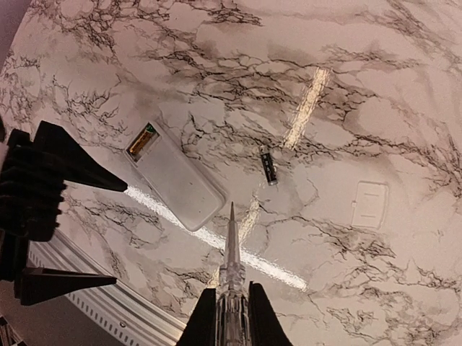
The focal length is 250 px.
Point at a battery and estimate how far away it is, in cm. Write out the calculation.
Position in the image: (267, 160)
Edge pixels: (263, 145), (273, 184)
Size in pixels = √((273 - 263)² + (184 - 145)²) = 40 px
Physical size ≈ 4.2 cm
Depth = focal length × physical size / size in pixels = 250 × 4.2 / 40 = 26.2 cm
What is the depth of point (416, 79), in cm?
21.2
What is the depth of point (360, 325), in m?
0.240
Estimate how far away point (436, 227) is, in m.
0.214
